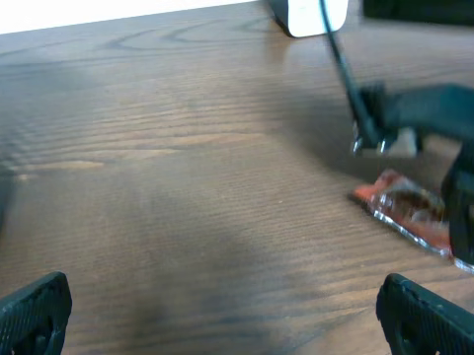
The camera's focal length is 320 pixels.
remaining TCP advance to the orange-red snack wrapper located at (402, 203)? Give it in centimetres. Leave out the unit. 13.8
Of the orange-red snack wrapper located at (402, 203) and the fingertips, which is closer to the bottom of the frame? the fingertips
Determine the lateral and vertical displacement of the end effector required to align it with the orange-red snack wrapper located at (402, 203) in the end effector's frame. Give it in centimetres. right by 13.8; down by 5.1
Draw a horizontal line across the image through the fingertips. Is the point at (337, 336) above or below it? below
